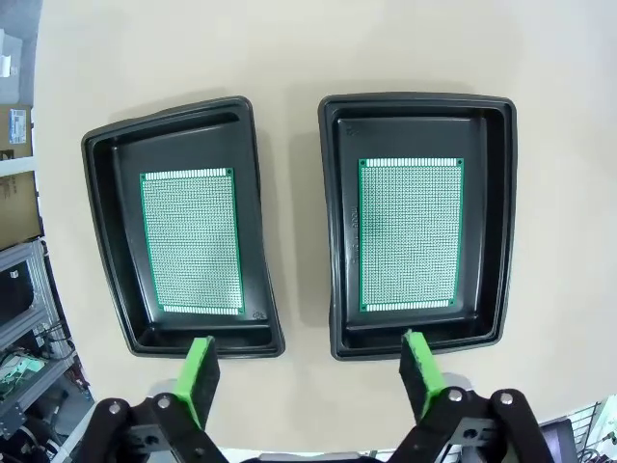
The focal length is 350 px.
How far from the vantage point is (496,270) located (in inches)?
9.36

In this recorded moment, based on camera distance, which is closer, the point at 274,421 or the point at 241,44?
the point at 241,44

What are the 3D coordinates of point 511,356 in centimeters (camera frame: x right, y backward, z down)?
(19.4, -28.0, 11.5)

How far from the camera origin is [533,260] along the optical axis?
25.5 centimetres

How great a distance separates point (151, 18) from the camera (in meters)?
0.221

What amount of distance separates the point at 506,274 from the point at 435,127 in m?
0.120

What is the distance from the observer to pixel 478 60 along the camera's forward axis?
0.715 feet

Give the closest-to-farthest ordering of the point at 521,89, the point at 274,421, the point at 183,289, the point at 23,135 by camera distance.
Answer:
the point at 521,89, the point at 183,289, the point at 274,421, the point at 23,135

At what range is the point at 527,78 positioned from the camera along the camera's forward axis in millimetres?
217

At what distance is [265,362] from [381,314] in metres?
0.110

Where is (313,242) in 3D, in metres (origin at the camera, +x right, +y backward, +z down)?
(0.004, -0.262, 0.005)

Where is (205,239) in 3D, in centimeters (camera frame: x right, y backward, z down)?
(-8.0, -26.4, 0.3)

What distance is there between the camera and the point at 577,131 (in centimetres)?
22.4

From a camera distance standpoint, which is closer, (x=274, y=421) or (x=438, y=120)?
(x=438, y=120)

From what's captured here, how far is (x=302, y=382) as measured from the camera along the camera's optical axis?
0.297 m

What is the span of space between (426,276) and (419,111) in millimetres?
126

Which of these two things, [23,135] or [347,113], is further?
[23,135]

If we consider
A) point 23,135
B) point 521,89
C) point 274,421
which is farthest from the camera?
point 23,135

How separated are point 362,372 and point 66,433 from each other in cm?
218.4

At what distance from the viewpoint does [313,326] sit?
0.281 meters

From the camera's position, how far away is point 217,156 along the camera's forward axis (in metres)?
0.247

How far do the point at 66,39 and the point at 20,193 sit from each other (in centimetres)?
128.5

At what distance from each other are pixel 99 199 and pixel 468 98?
0.275 meters
